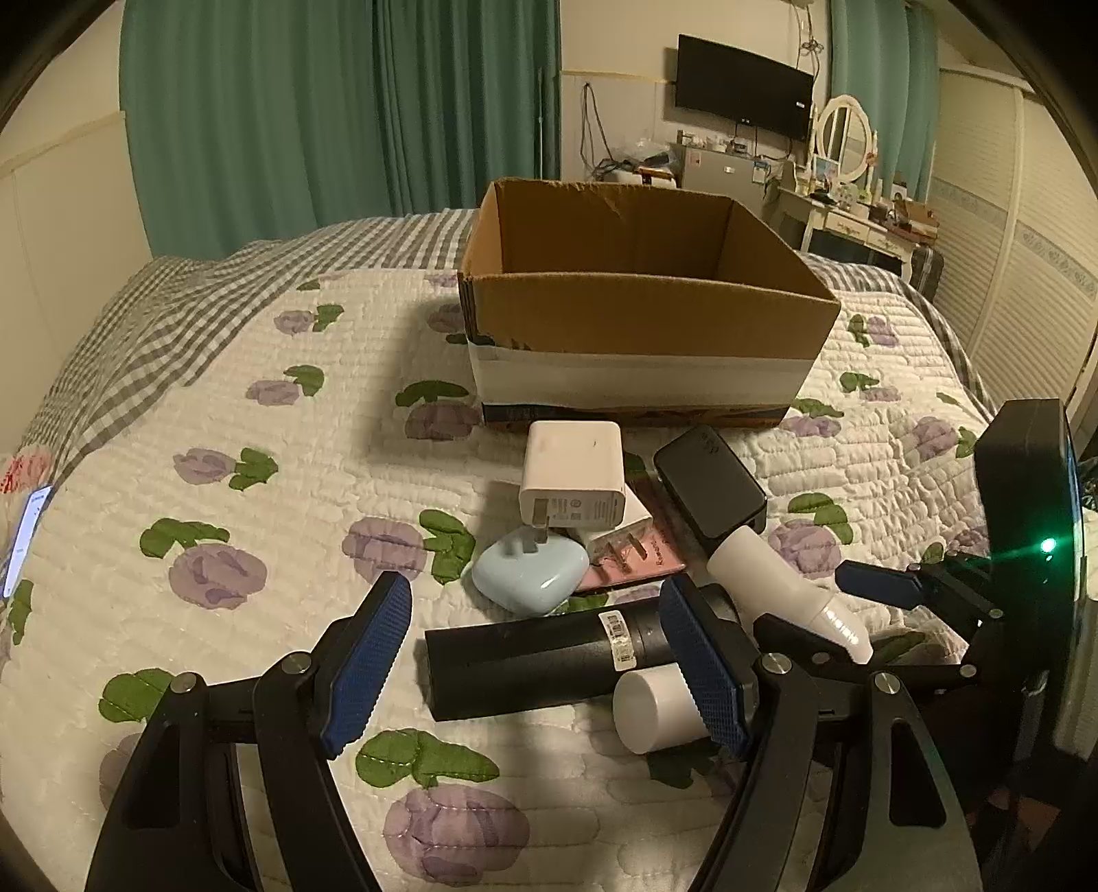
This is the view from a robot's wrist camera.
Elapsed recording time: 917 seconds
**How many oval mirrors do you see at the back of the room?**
I see one oval mirror, on the dressing table.

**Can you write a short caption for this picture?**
A gripper hovers over a small pile of household items beside an empty carton on a floral quilt.

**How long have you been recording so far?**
I have been recording for 917 seconds.

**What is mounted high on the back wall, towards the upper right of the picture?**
It is a black flat-screen TV.

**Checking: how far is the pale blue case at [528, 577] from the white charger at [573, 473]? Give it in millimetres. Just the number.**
52

